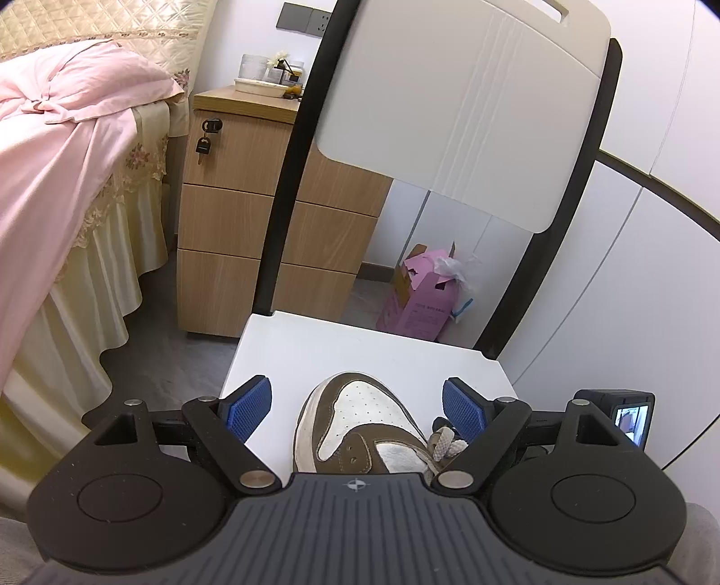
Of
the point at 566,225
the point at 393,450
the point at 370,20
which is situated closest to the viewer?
the point at 393,450

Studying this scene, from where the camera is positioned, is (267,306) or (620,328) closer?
(267,306)

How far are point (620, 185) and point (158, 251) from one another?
996 mm

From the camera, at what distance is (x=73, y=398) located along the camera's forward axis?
34.6cm

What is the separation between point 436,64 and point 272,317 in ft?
1.063

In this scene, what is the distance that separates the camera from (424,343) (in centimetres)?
42.3

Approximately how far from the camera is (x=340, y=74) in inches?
10.41

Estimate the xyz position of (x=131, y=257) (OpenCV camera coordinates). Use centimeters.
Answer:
(-44.0, -8.5, 55.2)

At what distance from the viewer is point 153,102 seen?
53.9cm

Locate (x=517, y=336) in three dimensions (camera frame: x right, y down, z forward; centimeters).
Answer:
(35.7, 7.9, 68.5)

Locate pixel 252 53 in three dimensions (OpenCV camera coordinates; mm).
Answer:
(-296, -704, 736)

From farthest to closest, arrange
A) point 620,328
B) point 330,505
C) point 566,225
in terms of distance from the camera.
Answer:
point 620,328, point 566,225, point 330,505

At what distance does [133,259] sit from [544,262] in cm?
70.6

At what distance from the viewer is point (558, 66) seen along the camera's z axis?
258 millimetres

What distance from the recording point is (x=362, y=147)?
11.99 inches

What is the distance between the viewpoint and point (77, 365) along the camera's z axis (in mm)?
355

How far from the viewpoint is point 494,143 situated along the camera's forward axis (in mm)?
307

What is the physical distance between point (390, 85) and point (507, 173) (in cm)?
15.7

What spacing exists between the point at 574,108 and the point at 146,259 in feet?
2.797

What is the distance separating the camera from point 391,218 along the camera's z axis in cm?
118.0

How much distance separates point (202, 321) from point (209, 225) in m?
0.254

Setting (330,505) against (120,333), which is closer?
(330,505)

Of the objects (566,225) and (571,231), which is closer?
(566,225)
